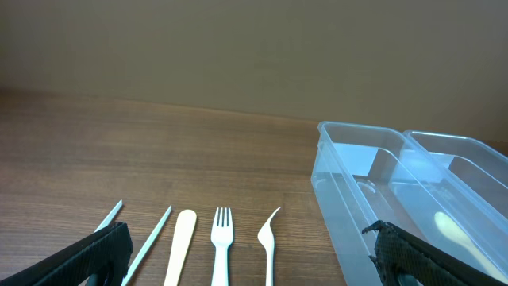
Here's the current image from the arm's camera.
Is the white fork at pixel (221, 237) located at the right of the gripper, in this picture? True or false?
False.
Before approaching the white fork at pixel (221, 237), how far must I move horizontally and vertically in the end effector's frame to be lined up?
Left by 0.039 meters, then down by 0.156 meters.
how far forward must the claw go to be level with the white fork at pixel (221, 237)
0.148 meters.
